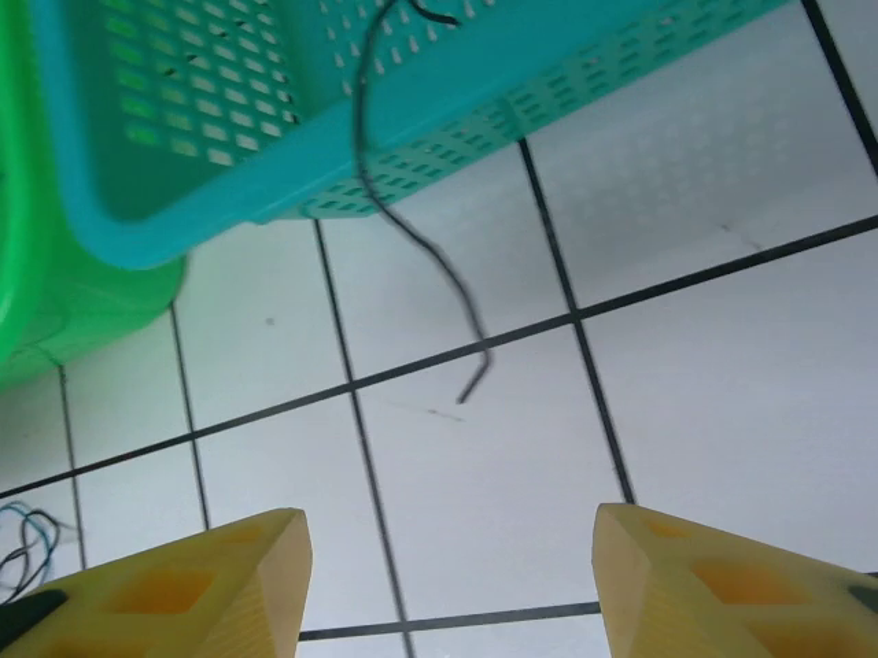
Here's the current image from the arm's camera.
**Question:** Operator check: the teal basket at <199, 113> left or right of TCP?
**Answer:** left

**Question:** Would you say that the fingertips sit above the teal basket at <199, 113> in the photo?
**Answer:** no

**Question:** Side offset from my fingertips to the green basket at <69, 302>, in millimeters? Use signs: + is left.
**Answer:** 153

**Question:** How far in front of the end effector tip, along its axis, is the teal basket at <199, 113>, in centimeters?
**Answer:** 14.0

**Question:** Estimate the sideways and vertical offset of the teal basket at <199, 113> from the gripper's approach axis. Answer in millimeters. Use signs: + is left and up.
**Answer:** 89, 57

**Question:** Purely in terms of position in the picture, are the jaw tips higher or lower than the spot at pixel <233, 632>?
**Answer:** higher

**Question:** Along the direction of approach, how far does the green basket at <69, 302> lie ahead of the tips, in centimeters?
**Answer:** 13.3

